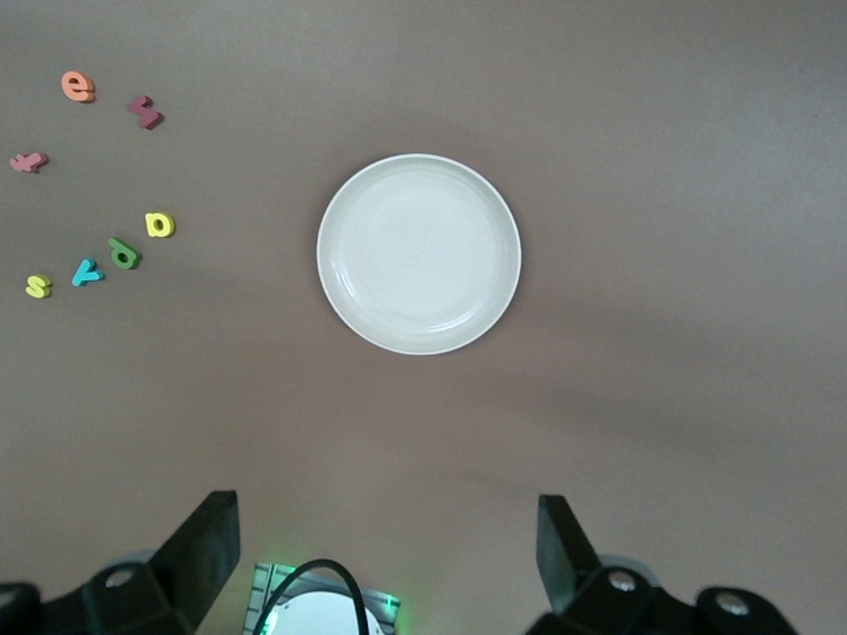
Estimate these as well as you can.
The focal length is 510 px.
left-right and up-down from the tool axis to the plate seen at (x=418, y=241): right by 0.6cm and up by 9.7cm
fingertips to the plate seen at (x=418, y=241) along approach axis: 36.1cm
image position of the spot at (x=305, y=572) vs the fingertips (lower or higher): lower
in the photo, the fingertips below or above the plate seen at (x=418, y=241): below
